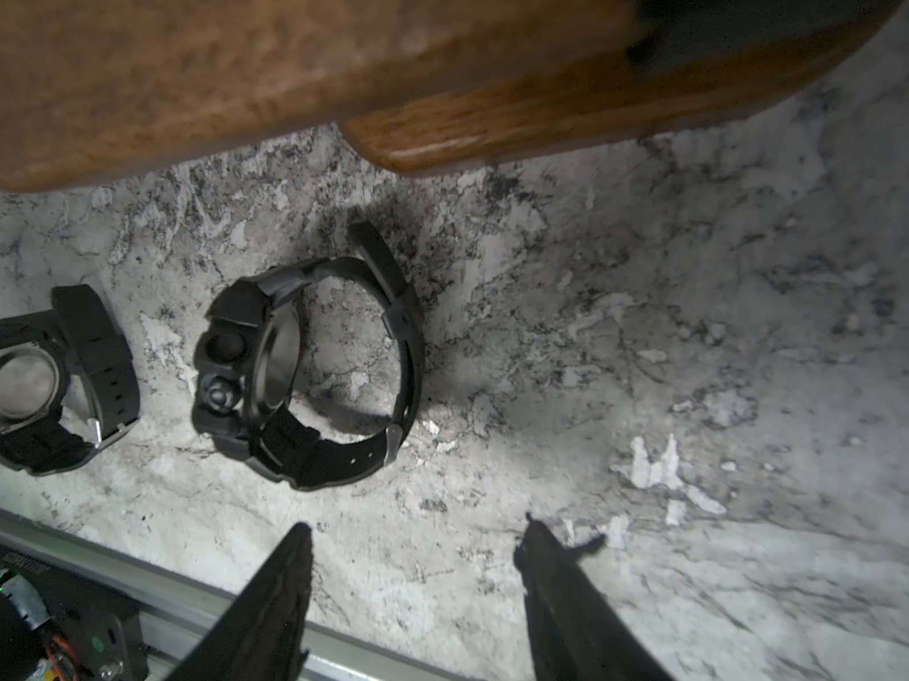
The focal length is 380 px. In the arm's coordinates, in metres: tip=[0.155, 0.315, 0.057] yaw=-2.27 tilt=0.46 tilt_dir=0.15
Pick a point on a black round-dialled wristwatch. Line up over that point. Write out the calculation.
Black round-dialled wristwatch: pixel (249, 346)
Spot straight below the gripper: (467, 457)
Error right in the image ≈ -0.053 m
Error up in the image ≈ 0.044 m
Image right, in the arm's axes = (cos(yaw), sin(yaw)) = (cos(-2.27), sin(-2.27)) = (-0.644, -0.765)
Image up, in the arm's axes = (-sin(yaw), cos(yaw)) = (0.765, -0.644)
Move = error right · image right + error up · image up = -0.053 · (-0.644, -0.765) + 0.044 · (0.765, -0.644) = (0.068, 0.012) m
New position = tip + move = (0.155, 0.315) + (0.068, 0.012) = (0.223, 0.327) m
Distance to move = √(0.068² + 0.012²) = 0.069 m
Lined up before the move (within 0.02 m)? 0.069 ≥ 0.02, so no
